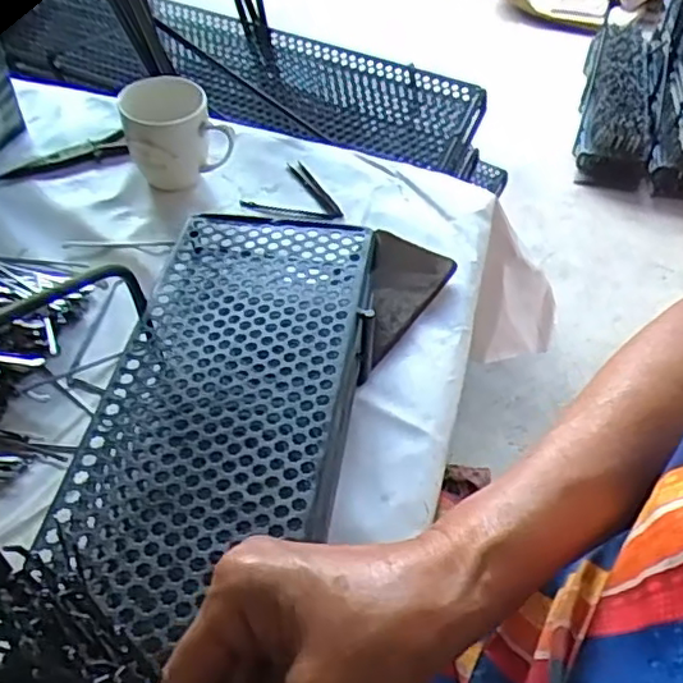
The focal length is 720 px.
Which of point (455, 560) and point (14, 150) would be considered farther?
point (14, 150)

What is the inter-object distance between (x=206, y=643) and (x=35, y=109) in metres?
0.748

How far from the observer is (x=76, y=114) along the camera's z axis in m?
0.823

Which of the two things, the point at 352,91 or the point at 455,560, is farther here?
the point at 352,91

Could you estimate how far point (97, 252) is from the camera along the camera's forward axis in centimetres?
66.6

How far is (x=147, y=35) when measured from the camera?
749 mm

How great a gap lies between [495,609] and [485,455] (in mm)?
955

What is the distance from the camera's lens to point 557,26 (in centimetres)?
260.1

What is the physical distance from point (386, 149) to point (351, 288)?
39.3cm

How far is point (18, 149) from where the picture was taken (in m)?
0.789

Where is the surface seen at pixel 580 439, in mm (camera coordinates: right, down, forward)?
(97, 40, 293)

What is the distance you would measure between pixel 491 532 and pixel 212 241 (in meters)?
0.356

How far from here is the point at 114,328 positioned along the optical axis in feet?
2.000

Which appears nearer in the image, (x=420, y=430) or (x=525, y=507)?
(x=525, y=507)

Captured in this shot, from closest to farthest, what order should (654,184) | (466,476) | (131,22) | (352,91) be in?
(131,22), (352,91), (466,476), (654,184)

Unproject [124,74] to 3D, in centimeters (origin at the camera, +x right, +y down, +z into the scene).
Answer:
(-29.9, -36.8, 99.9)

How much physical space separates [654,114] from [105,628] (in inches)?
71.47

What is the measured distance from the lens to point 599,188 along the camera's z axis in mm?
1697

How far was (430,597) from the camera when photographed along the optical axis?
248mm

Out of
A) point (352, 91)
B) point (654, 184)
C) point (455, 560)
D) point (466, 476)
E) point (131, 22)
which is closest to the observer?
point (455, 560)

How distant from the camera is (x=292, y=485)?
0.399m

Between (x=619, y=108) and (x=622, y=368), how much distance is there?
5.348 ft

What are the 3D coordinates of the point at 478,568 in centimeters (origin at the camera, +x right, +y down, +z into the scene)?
(4.9, 8.0, 25.6)
